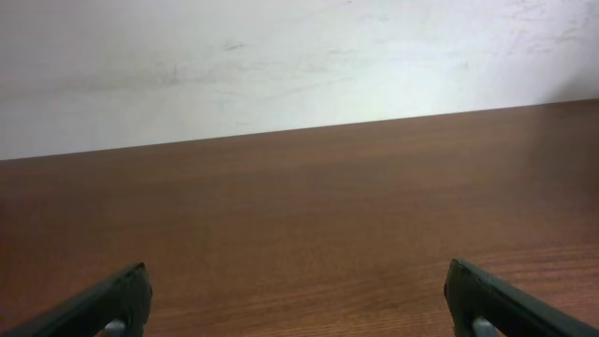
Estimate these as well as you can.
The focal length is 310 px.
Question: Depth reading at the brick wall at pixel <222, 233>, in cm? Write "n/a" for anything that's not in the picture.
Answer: n/a

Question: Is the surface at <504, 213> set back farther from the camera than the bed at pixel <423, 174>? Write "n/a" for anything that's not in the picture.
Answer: n/a

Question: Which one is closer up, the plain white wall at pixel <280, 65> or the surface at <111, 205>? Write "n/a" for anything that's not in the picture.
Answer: the surface at <111, 205>

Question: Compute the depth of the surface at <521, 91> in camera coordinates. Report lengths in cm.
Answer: 64.8 centimetres

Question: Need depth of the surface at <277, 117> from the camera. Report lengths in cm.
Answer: 61.7 centimetres

